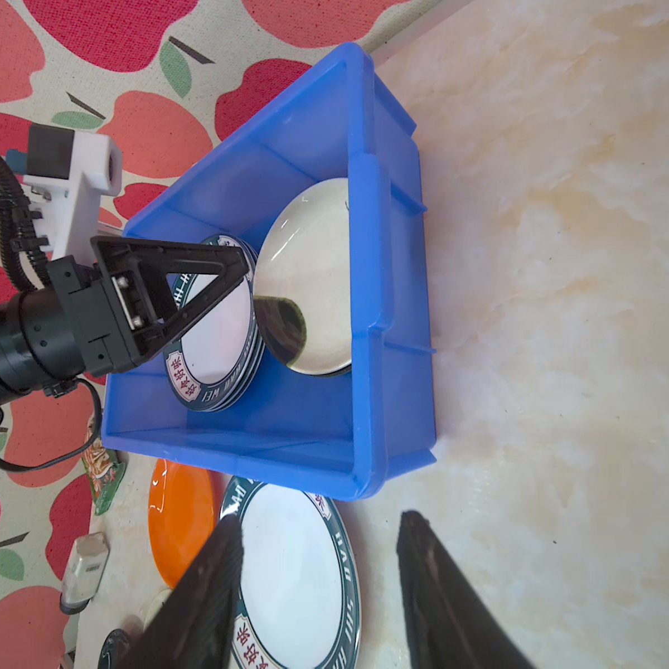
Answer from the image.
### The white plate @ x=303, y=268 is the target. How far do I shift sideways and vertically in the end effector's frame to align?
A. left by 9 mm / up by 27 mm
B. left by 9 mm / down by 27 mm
B

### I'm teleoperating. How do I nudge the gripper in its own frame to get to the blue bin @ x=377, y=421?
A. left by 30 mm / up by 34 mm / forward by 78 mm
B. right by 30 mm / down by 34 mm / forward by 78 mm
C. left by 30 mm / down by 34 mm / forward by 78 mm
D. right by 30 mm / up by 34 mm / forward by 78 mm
B

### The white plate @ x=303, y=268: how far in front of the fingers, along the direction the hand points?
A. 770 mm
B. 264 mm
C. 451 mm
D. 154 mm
B

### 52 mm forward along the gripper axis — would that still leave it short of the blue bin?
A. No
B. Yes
B

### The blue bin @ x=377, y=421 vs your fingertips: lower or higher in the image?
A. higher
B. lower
A

